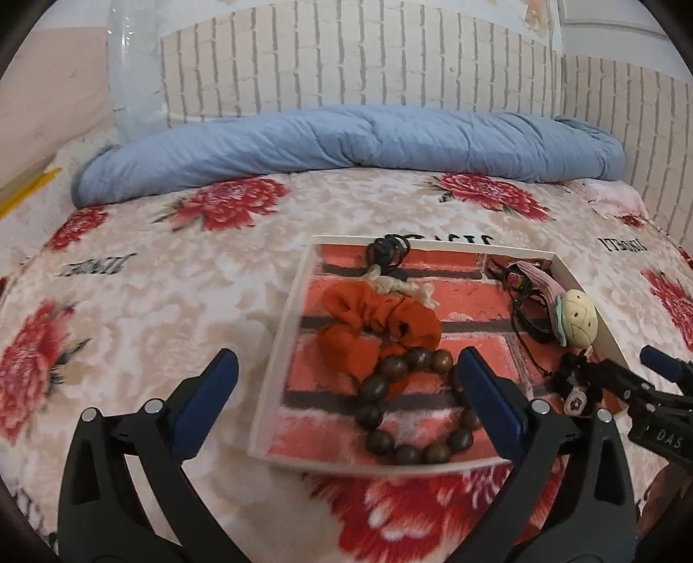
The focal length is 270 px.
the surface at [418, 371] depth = 7.1 inches.
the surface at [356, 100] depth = 34.1 inches.
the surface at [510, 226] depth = 15.1 inches.
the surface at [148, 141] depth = 22.9 inches.
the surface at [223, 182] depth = 23.0 inches.
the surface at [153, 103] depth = 28.6 inches.
